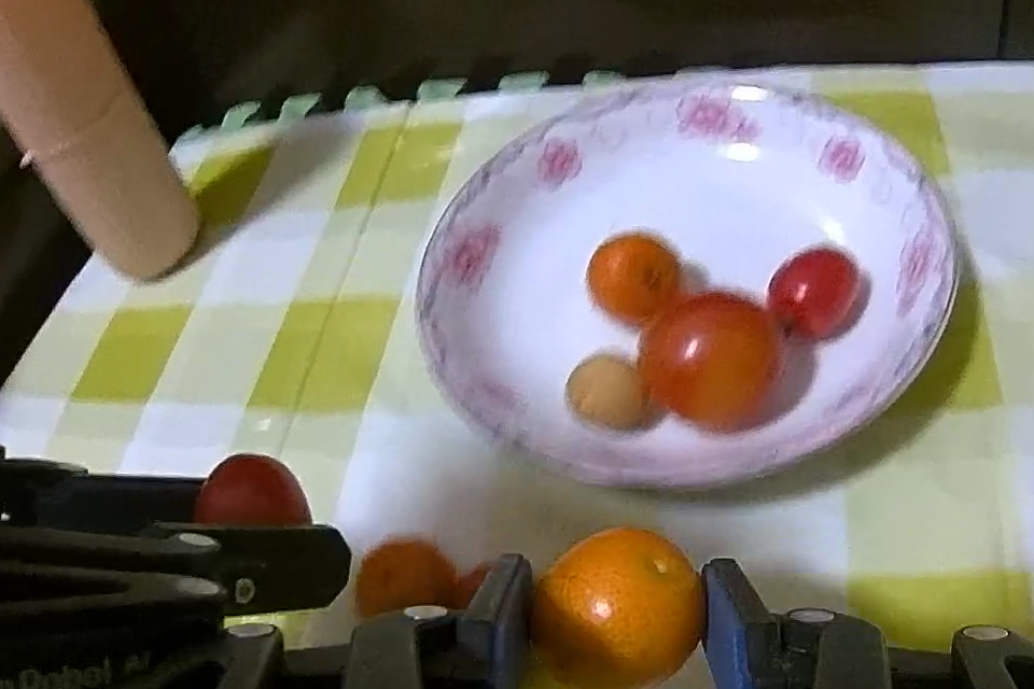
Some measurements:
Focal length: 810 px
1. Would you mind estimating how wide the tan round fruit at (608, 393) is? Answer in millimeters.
around 25 millimeters
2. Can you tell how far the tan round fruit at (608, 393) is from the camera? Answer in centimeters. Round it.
around 24 centimeters
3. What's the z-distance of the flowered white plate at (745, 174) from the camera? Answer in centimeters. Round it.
around 30 centimeters
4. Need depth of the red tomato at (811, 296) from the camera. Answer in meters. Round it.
around 0.25 meters
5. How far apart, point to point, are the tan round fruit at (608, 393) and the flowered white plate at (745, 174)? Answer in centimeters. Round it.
around 12 centimeters
